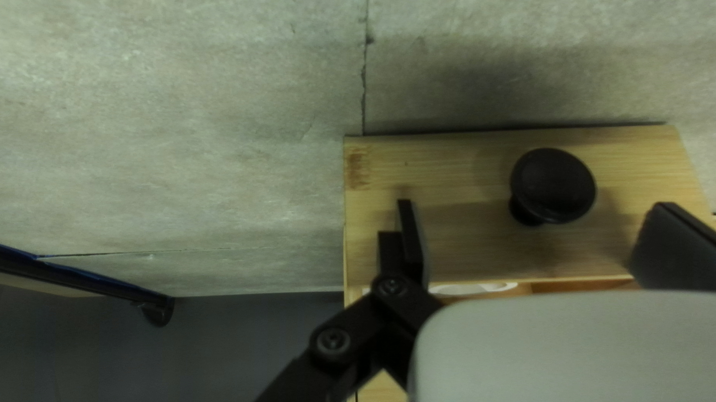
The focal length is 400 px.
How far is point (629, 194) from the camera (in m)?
0.171
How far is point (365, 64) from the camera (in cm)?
14.3
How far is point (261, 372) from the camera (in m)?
0.651
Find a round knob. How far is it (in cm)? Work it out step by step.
Position in the image: (553, 187)
Endpoints: (510, 186), (596, 186)
Size in the image = 596 − 510 = 86 px
Physical size ≈ 3.2 cm
Distance = focal length × physical size / size in the image = 400 × 3.2 / 86 = 14.9 cm
